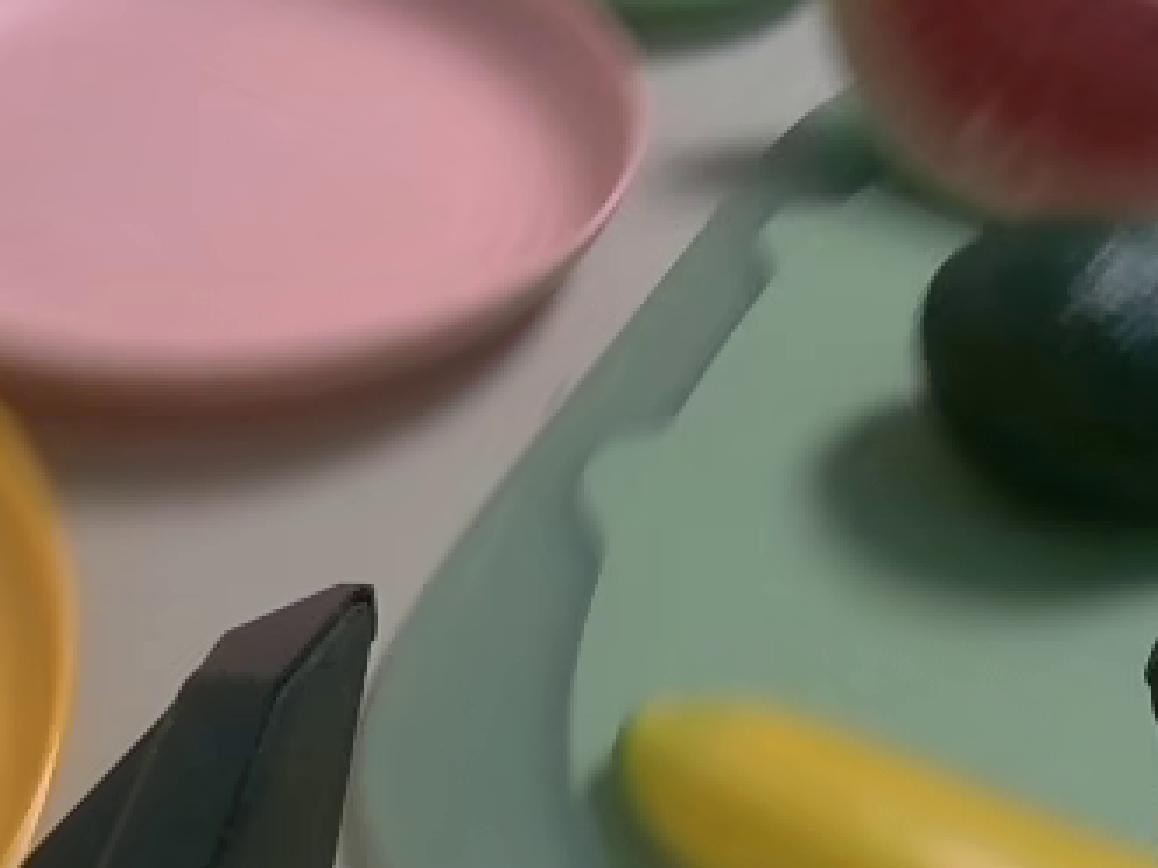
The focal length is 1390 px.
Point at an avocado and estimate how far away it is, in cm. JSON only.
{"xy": [1103, 372], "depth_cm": 25.8}
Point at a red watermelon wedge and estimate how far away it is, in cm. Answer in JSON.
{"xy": [1054, 85], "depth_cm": 33.5}
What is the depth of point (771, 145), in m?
0.377
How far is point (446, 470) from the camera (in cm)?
28.2
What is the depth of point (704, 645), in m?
0.259
